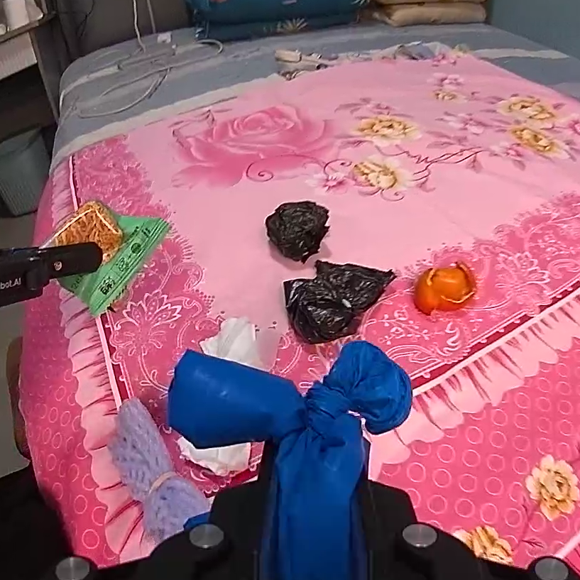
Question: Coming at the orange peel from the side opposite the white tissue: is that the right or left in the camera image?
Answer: Right

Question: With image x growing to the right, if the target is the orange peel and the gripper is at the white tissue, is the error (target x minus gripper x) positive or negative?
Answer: Positive

